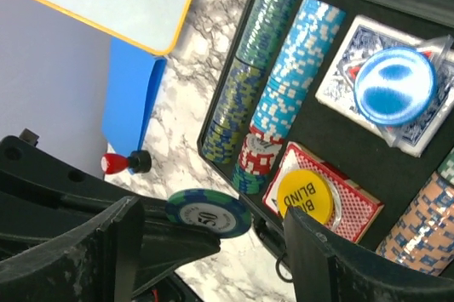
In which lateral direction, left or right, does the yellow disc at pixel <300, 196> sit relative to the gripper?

right

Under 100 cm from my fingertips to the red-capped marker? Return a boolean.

true

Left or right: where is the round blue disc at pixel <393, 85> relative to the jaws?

right

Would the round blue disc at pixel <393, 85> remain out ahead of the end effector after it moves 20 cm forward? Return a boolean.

false

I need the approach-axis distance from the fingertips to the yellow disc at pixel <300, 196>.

7.5 cm

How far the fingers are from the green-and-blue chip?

0.2 cm

